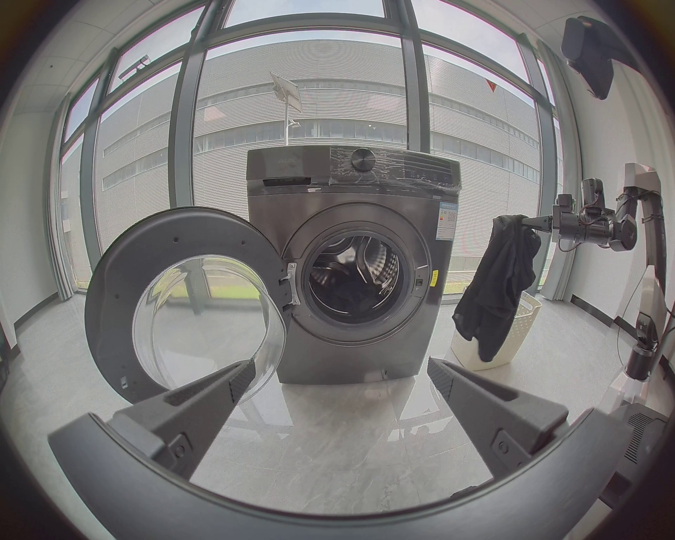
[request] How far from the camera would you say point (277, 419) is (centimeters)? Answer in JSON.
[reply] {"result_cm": 52.8}
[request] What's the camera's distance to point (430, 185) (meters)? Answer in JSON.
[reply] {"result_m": 0.428}
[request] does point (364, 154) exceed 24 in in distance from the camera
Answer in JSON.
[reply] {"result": false}
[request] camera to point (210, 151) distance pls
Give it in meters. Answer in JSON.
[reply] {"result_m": 0.900}
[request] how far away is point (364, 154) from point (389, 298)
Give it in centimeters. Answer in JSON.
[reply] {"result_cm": 42.6}
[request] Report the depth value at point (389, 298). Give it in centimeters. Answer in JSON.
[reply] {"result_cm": 57.8}
